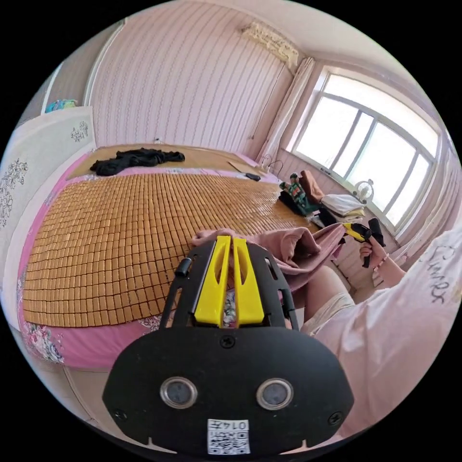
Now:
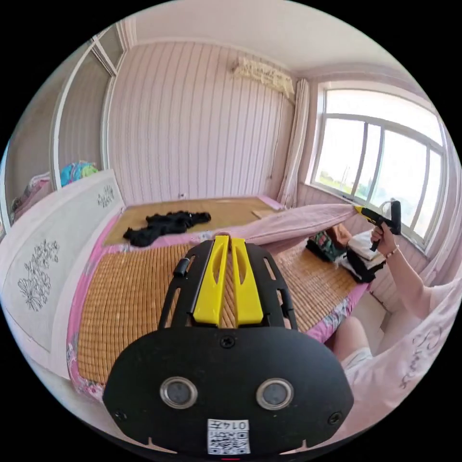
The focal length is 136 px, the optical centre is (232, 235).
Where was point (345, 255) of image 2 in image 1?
[317, 213]
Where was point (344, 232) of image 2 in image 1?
[318, 190]
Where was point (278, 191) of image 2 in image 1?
[258, 152]
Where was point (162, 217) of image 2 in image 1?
[133, 151]
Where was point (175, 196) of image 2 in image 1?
[150, 140]
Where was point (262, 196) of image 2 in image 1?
[240, 153]
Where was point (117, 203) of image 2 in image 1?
[89, 142]
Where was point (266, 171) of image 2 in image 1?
[249, 130]
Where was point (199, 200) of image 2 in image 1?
[175, 145]
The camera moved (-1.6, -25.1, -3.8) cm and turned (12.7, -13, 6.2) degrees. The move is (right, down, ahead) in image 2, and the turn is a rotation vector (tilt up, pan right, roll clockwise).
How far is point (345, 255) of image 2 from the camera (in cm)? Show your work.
In image 1: (317, 213)
Lens distortion: too large to triangulate
Depth by eye ≈ 95.4 cm
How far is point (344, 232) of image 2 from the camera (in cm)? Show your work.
In image 1: (318, 190)
Lens distortion: too large to triangulate
Depth by eye ≈ 97.3 cm
